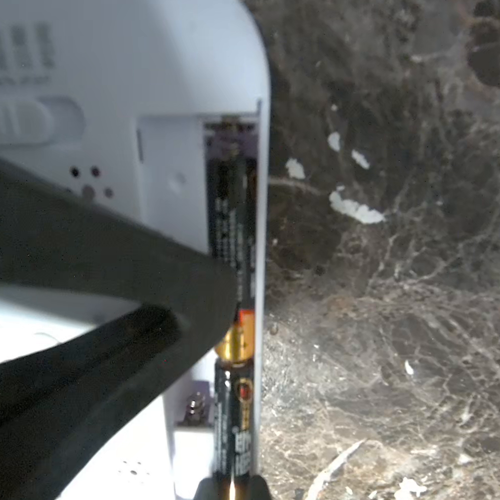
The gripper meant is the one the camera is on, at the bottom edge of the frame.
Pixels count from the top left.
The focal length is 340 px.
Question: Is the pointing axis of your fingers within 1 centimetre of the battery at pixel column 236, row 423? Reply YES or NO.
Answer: NO

